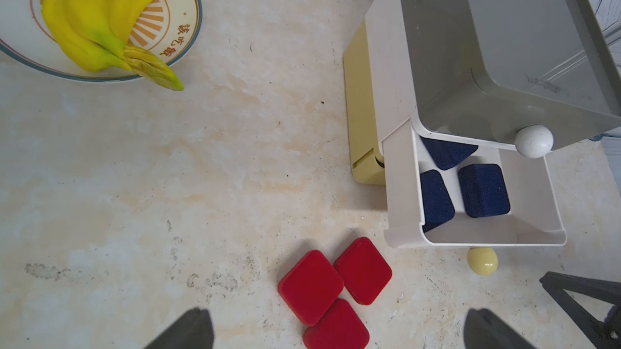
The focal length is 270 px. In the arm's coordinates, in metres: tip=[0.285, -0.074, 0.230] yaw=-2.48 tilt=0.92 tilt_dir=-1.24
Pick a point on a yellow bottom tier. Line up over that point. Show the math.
Yellow bottom tier: at (359, 105)
Going straight down, the gripper lands at: (248, 291)
Offset right in the image ≈ 0.116 m
Offset up in the image ≈ 0.208 m
Image right, in the arm's axes = (cos(yaw), sin(yaw)) = (cos(-2.48), sin(-2.48)) = (-0.789, -0.614)
Image up, in the arm's axes = (-sin(yaw), cos(yaw)) = (0.614, -0.789)
Move = offset right · image right + offset up · image up = 0.116 · (-0.789, -0.614) + 0.208 · (0.614, -0.789) = (0.036, -0.235) m
Target = tip + move = (0.285, -0.074) + (0.036, -0.235) = (0.321, -0.309) m
Distance to move = √(0.036² + (-0.235)²) = 0.238 m
Lined up before moving (within 0.02 m)? 0.238 ≥ 0.02, so no
